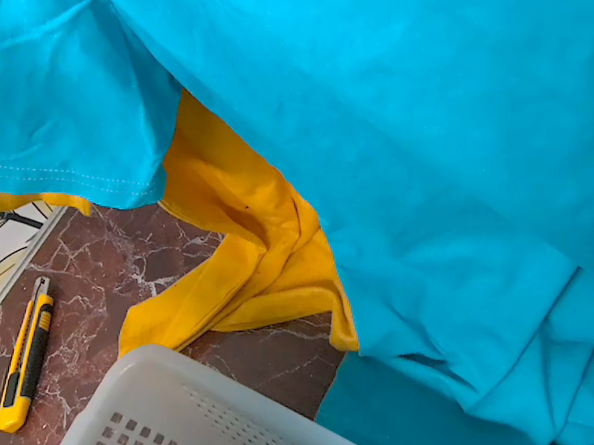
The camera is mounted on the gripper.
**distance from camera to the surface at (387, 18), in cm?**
20.3 centimetres

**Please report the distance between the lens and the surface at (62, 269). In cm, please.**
62.7 centimetres

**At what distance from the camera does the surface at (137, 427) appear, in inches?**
15.4 inches

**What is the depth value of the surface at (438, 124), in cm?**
23.9 centimetres

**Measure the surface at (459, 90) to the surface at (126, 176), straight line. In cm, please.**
17.0 centimetres

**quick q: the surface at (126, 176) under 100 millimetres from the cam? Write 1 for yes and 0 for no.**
0

